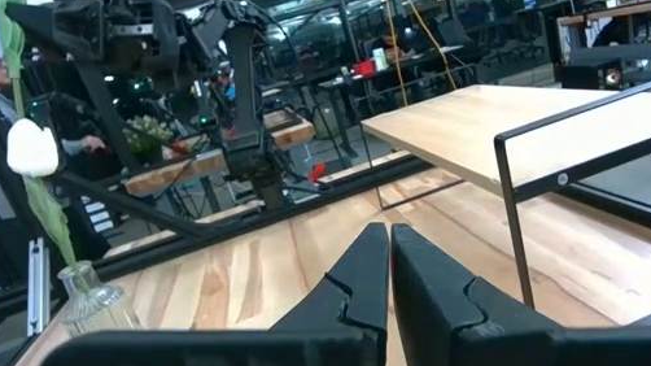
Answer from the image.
- distance from camera to point (56, 336): 592 mm
- depth to point (330, 56): 4475 mm
- viewer distance to point (571, 223): 455 mm
